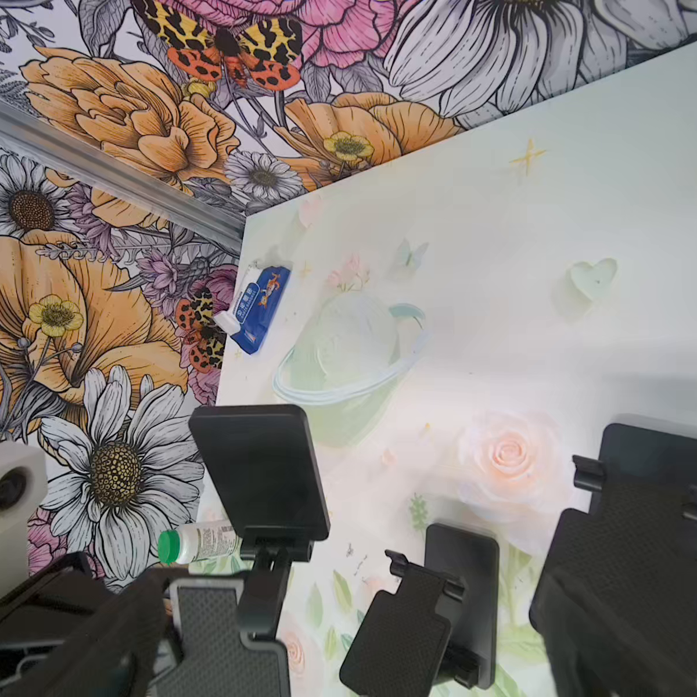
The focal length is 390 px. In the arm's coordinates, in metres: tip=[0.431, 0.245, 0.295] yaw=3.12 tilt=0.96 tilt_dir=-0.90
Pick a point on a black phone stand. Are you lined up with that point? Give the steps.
Black phone stand: at (424, 642)
Spot straight below the gripper: (568, 513)
Error right in the picture ≈ -0.104 m
Error up in the picture ≈ -0.092 m
Picture right, in the arm's axes = (cos(yaw), sin(yaw)) = (cos(3.12), sin(3.12)) = (-1.000, 0.022)
Picture up, in the arm's axes = (-sin(yaw), cos(yaw)) = (-0.022, -1.000)
Move = error right × picture right + error up × picture up = -0.104 × (-1.000, 0.022) + (-0.092) × (-0.022, -1.000) = (0.106, 0.090) m
Target = tip + move = (0.431, 0.245) + (0.106, 0.090) = (0.537, 0.335) m
Distance to move = √(0.106² + 0.090²) = 0.139 m
Lined up (within 0.02 m)? 0.139 ≥ 0.02, so no
